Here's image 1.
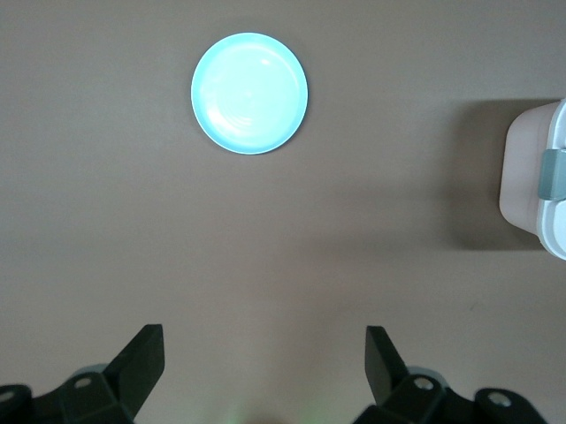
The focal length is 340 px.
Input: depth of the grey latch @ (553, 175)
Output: 43.0 cm
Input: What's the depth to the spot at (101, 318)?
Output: 64.0 cm
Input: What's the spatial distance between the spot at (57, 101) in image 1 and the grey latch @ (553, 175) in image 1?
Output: 74.6 cm
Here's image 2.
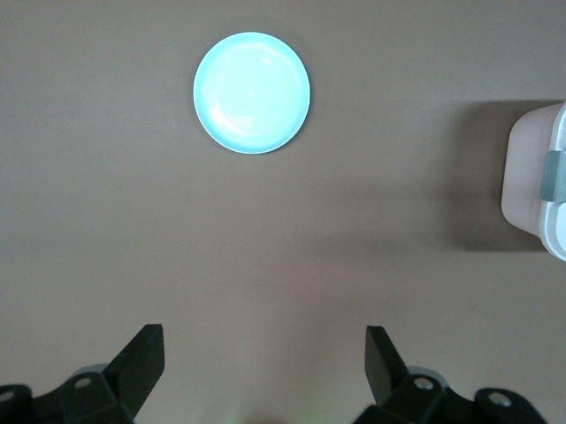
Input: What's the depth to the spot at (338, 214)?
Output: 59.9 cm
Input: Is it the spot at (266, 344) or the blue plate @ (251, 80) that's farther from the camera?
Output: the spot at (266, 344)
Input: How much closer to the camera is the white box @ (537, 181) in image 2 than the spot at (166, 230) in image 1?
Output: 12.8 cm
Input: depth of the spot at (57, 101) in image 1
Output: 56.6 cm
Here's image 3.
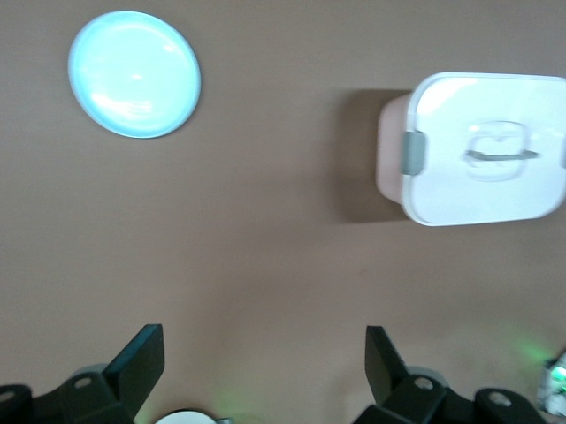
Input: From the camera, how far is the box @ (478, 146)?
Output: 54.5 cm
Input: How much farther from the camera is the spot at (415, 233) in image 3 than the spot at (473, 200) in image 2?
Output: 14.2 cm
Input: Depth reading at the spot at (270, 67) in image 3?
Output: 59.1 cm
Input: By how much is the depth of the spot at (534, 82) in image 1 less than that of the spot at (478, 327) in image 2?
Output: 8.4 cm
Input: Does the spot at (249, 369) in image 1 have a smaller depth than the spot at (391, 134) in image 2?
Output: no
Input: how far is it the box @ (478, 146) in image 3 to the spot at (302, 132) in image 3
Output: 29.3 cm
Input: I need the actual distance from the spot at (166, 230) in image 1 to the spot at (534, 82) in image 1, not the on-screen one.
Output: 66.7 cm
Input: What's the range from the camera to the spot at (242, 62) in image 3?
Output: 57.8 cm
